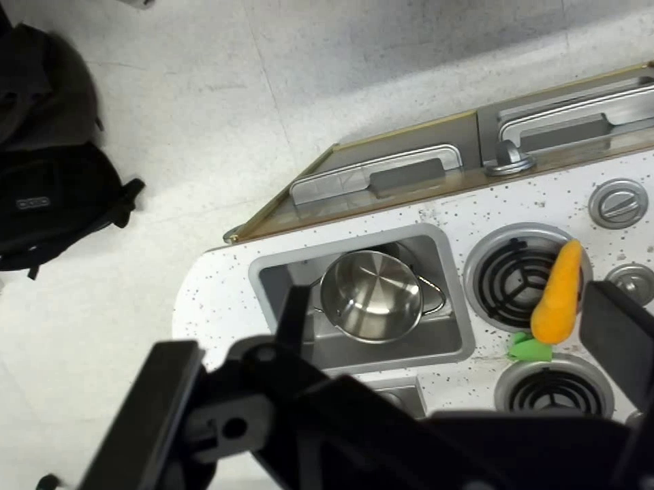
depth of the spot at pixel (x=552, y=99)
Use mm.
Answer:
roughly 840 mm
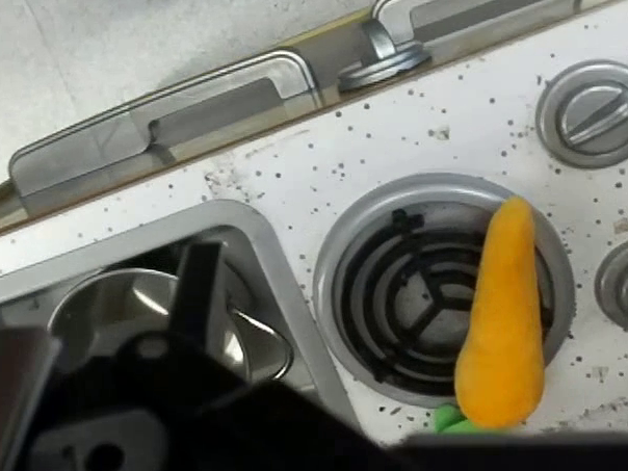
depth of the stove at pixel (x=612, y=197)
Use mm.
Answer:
roughly 385 mm
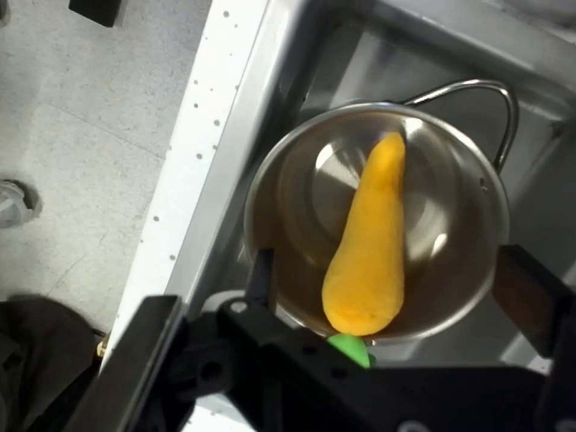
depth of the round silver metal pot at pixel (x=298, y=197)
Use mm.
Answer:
roughly 235 mm
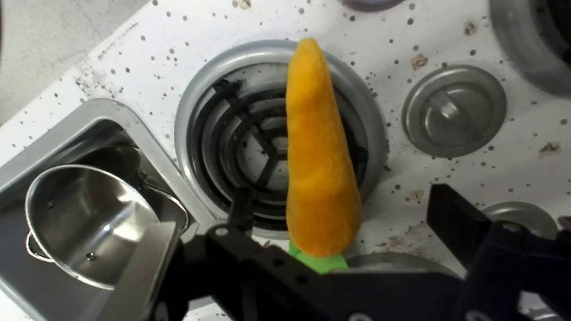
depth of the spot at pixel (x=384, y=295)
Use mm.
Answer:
roughly 87 mm
